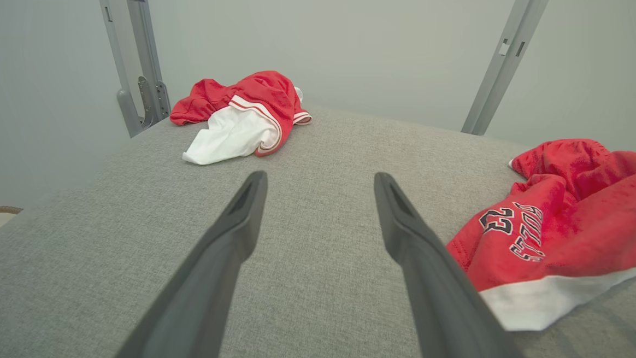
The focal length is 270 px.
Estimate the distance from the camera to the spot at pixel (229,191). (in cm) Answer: 27.5 cm
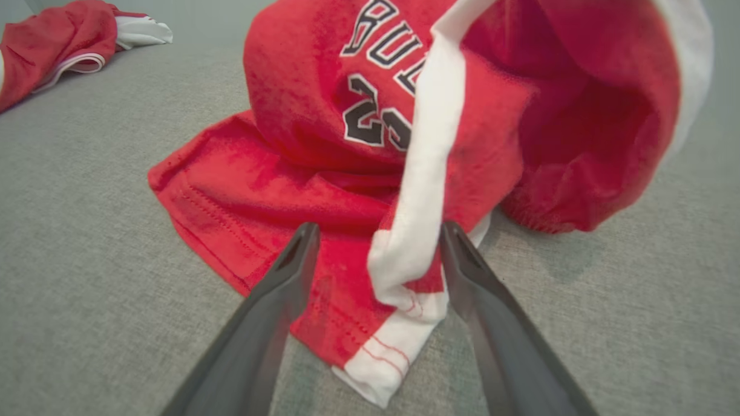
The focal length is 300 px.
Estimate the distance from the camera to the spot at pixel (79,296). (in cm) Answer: 12.8 cm
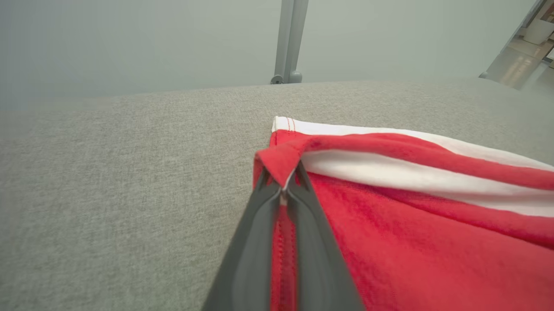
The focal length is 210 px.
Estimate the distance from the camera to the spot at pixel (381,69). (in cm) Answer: 70.1 cm
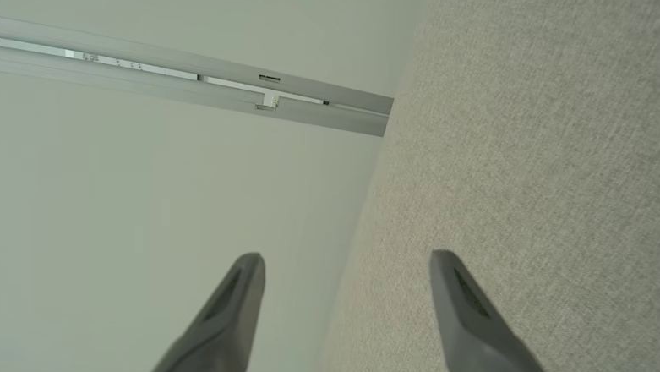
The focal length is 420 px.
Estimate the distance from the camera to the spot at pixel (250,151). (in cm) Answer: 77.8 cm
